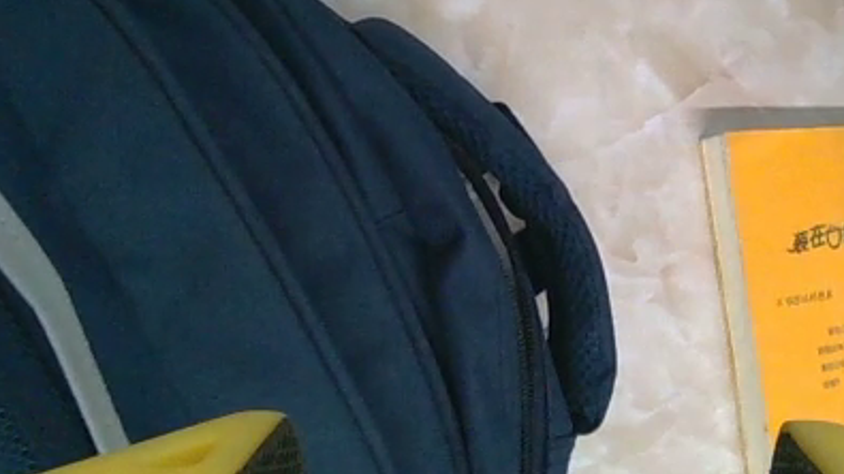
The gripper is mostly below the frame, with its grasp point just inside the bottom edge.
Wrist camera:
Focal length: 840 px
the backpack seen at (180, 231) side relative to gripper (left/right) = left
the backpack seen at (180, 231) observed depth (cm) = 21.8
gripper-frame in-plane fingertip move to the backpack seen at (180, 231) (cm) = left by 9.2, down by 4.2
